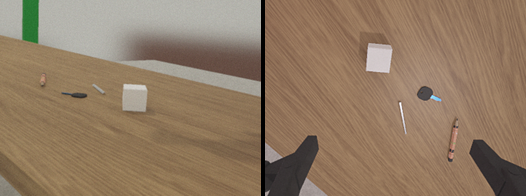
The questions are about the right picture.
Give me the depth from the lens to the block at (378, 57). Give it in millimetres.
246 millimetres.
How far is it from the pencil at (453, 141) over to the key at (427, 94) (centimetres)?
12.2 centimetres.
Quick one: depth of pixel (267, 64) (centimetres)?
26.3 centimetres.
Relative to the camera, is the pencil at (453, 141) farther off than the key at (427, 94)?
Yes.
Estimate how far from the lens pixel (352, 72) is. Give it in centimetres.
28.6 centimetres.
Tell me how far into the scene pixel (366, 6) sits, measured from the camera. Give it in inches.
9.6 inches.
